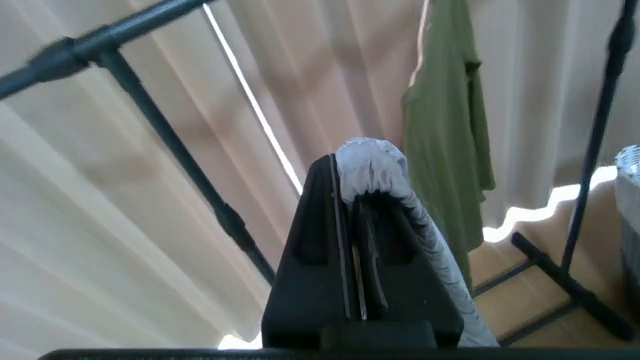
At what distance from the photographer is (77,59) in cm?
32.2

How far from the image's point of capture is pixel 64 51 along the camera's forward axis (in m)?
0.316
